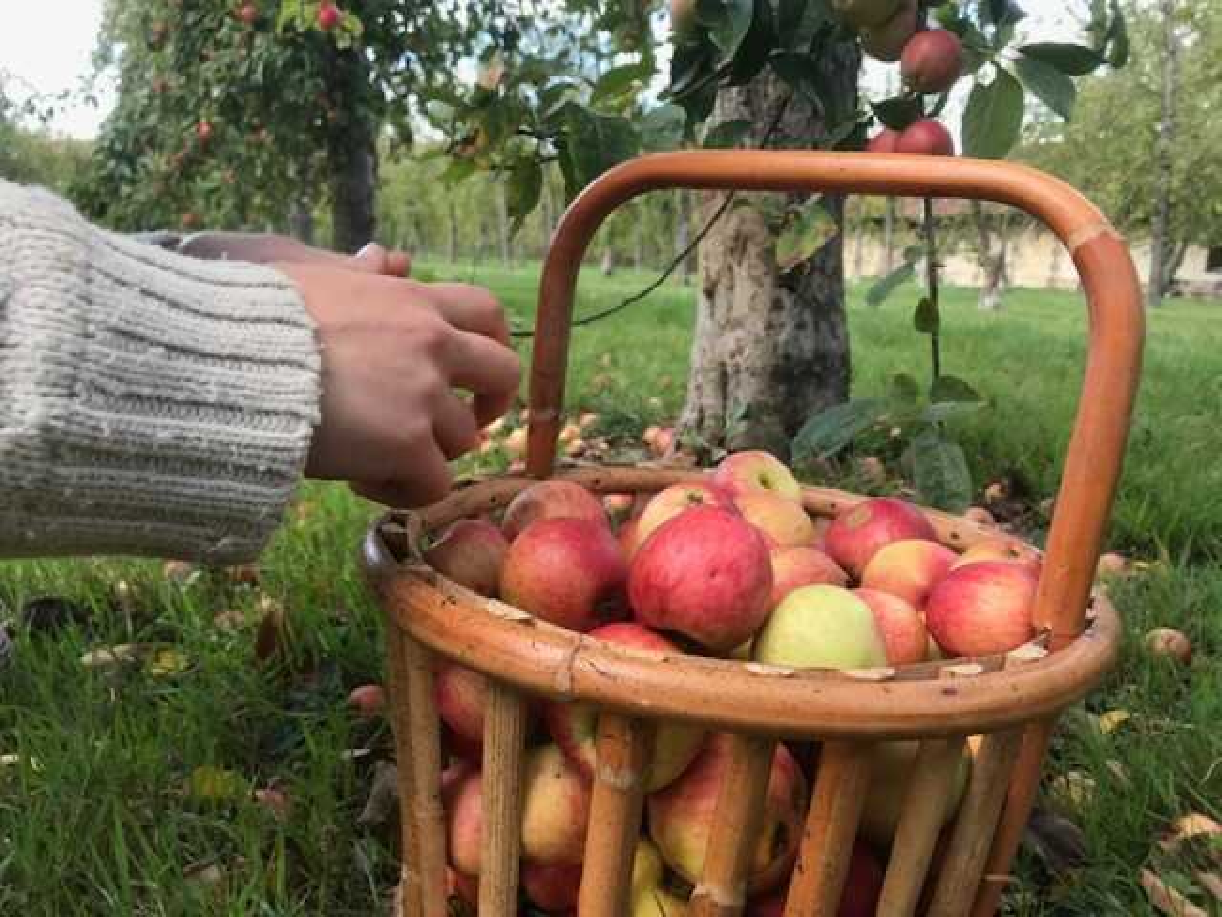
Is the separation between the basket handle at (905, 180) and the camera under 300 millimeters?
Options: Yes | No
No
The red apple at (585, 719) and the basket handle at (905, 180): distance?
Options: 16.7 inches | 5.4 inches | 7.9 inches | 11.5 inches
11.5 inches
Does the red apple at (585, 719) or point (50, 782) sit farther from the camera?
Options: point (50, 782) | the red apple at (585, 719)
point (50, 782)
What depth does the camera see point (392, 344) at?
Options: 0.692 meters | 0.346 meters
0.692 meters
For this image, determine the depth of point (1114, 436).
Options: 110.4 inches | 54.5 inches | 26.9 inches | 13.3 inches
26.9 inches
